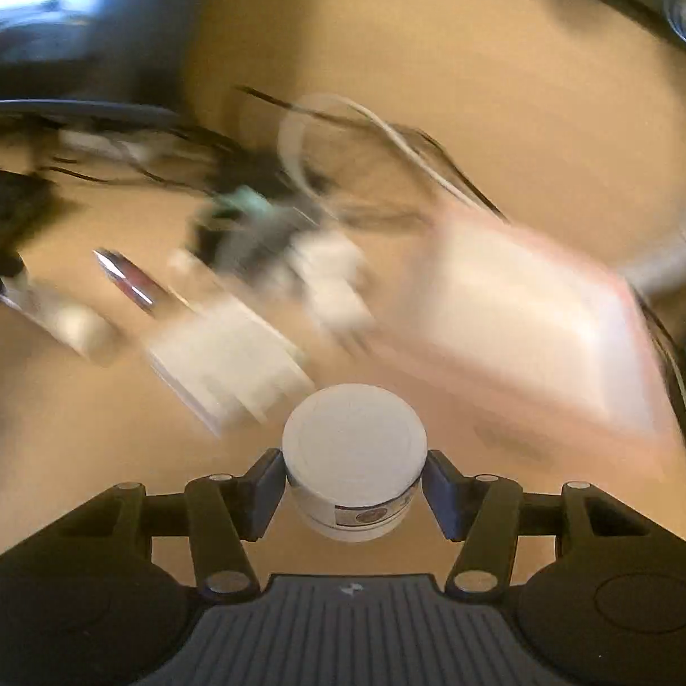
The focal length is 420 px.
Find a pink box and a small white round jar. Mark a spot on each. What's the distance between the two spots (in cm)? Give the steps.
Pink box: pixel (532, 322), depth: about 34.8 cm
Small white round jar: pixel (353, 445), depth: about 11.7 cm
Difference in the image plane: about 17.4 cm
Depth difference = 34.8 - 11.7 = 23.1 cm
Straight-line distance = sqrt(difference in the image plane^2 + depth difference^2) = sqrt(17.4^2 + 23.1^2) = 28.9 cm
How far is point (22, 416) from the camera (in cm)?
19.3
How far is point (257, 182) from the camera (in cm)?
37.5
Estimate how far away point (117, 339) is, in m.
0.247
